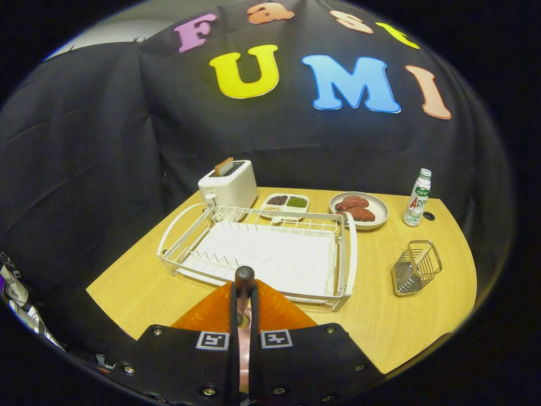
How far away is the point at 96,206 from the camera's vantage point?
1.749ft

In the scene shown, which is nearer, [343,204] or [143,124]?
[343,204]

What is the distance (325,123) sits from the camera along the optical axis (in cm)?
58.2

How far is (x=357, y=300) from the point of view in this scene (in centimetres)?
28.0

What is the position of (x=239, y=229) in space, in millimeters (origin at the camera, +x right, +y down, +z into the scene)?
(-87, 86, 517)

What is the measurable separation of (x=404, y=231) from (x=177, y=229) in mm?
704

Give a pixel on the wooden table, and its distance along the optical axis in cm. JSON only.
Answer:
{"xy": [138, 287], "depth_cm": 32.0}

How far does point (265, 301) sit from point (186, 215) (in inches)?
23.14

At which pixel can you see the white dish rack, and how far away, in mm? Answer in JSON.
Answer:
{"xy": [268, 254], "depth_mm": 421}

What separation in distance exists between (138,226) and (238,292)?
897 millimetres

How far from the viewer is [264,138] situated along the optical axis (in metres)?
0.68

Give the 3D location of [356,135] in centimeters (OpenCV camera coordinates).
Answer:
(31.4, -27.5, 57.1)

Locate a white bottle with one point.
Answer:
(417, 198)

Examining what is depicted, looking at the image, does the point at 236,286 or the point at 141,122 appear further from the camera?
the point at 141,122

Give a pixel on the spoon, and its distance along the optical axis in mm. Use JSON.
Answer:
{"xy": [244, 277], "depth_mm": 110}

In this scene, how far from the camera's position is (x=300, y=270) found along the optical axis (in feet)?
1.19

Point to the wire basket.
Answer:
(416, 268)

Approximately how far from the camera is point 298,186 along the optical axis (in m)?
0.76

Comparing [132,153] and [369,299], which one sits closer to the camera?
[369,299]

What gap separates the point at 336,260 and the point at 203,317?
1.166 ft

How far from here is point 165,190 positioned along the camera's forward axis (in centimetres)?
89.1

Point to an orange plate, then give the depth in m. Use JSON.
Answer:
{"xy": [280, 313], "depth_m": 0.089}

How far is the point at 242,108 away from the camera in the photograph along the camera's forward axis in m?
0.63
